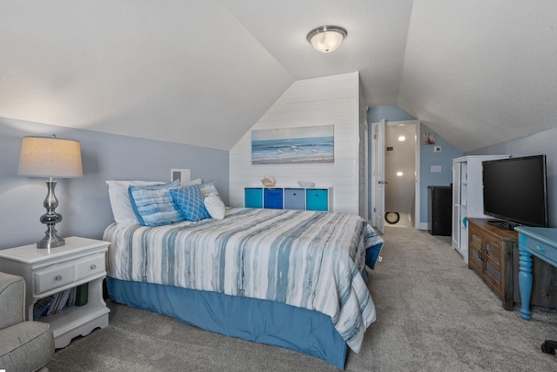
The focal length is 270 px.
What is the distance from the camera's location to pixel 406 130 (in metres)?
6.24

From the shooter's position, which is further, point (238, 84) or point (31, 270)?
point (238, 84)

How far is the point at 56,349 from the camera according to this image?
5.53ft

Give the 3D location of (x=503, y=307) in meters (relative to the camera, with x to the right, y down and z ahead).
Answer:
(1.85, 1.00, 2.29)

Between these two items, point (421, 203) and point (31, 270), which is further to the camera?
point (421, 203)

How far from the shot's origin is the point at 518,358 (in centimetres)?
166

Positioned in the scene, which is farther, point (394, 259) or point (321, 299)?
point (394, 259)

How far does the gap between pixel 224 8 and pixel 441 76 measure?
7.48 feet

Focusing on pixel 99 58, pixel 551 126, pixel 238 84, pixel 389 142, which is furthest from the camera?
pixel 389 142

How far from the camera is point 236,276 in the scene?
1.81m

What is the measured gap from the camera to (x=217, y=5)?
2196 millimetres

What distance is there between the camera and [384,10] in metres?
2.36

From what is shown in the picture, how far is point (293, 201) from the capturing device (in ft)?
12.9

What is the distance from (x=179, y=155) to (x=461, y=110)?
11.5 feet

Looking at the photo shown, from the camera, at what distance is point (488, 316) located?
85.3 inches

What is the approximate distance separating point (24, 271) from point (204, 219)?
1.33 m

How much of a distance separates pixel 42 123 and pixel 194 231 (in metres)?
1.44

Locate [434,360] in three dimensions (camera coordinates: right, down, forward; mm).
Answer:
(925, 1036, 1646)

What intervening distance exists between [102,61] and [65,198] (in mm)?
1143

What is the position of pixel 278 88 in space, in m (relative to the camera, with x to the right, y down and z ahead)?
(0.00, -1.44, 4.01)

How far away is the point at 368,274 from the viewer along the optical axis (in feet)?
9.96

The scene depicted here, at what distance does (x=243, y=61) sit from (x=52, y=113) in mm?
1857

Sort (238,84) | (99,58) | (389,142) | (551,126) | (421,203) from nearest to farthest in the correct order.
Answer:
(99,58) < (551,126) < (238,84) < (421,203) < (389,142)
